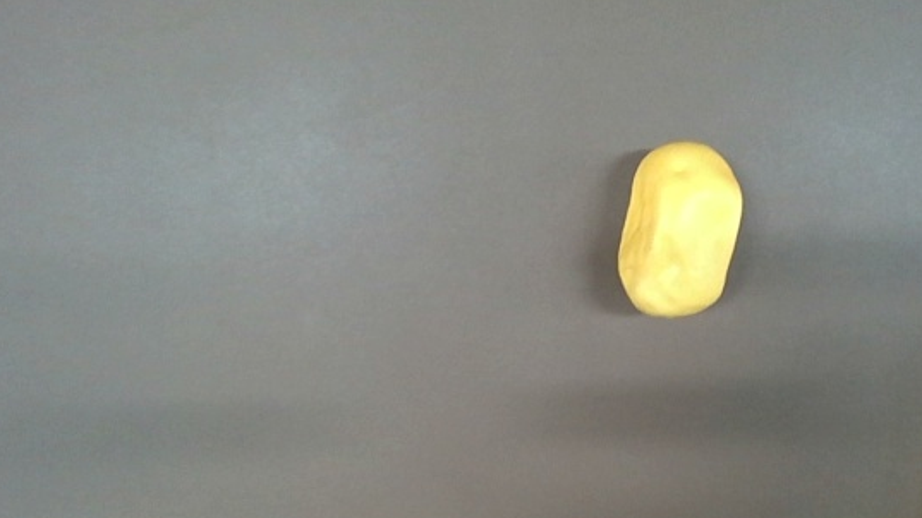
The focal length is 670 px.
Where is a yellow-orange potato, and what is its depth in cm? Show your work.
Location: (679, 228)
Edge pixels: (663, 316), (698, 143)
Apparent span = √((698 - 663)² + (316 - 143)²) = 177 px
Actual span ≈ 9.1 cm
Depth = focal length · actual span / apparent span = 670 · 9.1 / 177 = 34.4 cm
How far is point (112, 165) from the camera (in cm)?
38.3
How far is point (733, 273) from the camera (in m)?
0.394
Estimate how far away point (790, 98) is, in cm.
37.3
